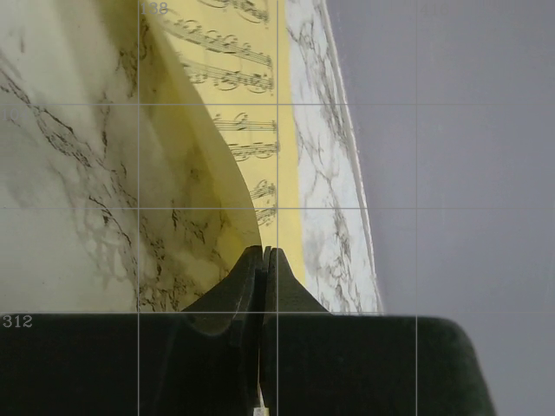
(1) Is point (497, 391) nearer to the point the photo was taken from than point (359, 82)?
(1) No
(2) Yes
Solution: (1)
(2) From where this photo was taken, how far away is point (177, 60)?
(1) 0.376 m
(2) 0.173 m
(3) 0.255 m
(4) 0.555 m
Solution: (2)
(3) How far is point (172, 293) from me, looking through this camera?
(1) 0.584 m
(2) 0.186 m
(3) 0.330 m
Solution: (2)
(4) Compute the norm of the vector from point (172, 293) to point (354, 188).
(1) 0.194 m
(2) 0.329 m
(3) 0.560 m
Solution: (2)
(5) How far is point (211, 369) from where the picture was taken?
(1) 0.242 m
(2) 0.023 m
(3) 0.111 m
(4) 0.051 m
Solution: (4)
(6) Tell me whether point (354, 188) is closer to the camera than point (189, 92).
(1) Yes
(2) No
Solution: (2)
